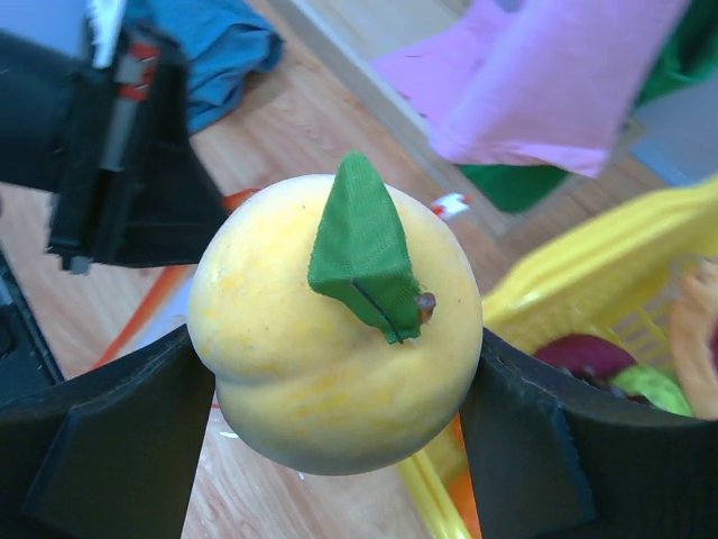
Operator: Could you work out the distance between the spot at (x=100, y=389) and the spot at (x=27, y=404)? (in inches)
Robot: 0.6 inches.
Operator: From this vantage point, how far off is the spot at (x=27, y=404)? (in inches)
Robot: 2.6 inches.
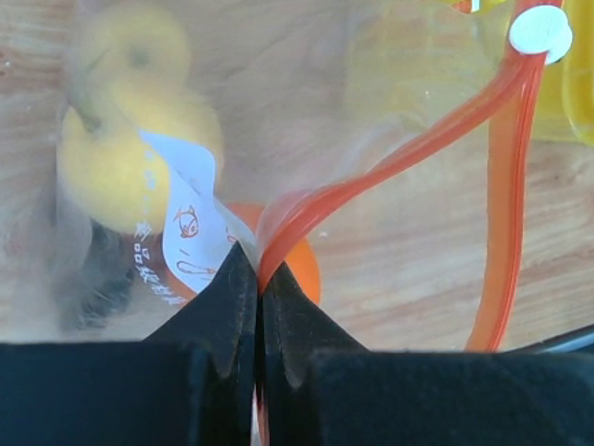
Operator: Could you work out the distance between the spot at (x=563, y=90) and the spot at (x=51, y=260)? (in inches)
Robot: 11.4 inches.
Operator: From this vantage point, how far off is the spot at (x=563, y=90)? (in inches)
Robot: 7.9 inches.
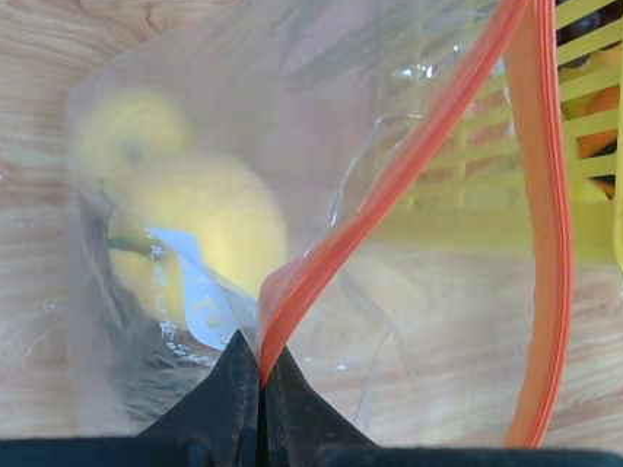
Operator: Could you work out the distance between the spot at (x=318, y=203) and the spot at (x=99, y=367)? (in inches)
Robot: 6.8 inches.
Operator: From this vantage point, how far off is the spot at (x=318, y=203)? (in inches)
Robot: 15.1 inches.
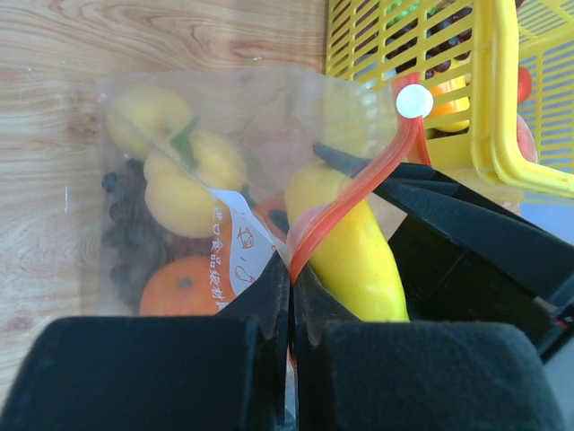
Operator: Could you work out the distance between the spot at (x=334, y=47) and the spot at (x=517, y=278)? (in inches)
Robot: 13.5 inches.
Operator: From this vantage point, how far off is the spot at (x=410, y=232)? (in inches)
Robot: 7.9 inches.
